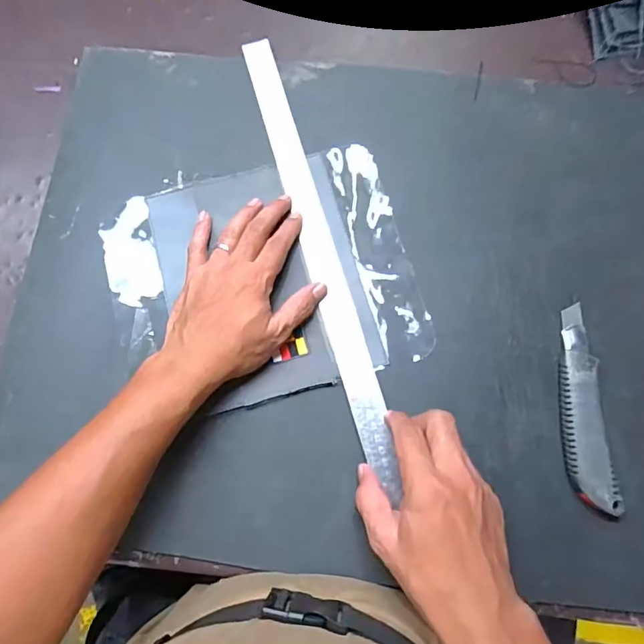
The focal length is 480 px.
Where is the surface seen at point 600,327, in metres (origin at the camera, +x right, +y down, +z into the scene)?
(0.246, 0.004, 0.422)

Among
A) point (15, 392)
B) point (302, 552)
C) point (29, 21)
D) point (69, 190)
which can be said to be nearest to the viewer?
point (302, 552)

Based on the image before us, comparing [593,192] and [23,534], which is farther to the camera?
[593,192]

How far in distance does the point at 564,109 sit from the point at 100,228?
47.1cm

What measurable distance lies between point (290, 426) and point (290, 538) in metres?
0.087

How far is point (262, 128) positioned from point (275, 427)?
29.4 centimetres

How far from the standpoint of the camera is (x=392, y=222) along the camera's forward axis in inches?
17.71

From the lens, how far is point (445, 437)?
342mm

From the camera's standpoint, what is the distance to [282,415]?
0.405 metres

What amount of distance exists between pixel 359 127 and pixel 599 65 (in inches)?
10.30

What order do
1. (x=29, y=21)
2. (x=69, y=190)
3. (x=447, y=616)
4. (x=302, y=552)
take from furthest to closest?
(x=29, y=21) > (x=69, y=190) > (x=302, y=552) > (x=447, y=616)

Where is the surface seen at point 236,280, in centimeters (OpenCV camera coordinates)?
(-7.0, -3.4, 39.2)

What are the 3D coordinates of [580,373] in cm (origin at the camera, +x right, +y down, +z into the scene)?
(21.5, 4.2, 39.7)

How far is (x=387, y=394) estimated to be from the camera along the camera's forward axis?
0.403 meters

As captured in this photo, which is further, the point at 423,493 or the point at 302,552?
the point at 302,552

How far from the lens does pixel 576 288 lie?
1.415 feet

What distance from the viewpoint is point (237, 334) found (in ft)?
1.233

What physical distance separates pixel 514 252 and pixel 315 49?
0.295m

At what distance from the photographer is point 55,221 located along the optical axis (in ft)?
1.504

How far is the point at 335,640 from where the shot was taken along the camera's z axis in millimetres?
291

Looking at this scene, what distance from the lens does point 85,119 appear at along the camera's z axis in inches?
19.07

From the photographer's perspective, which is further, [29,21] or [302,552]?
[29,21]

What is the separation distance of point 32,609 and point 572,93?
618mm
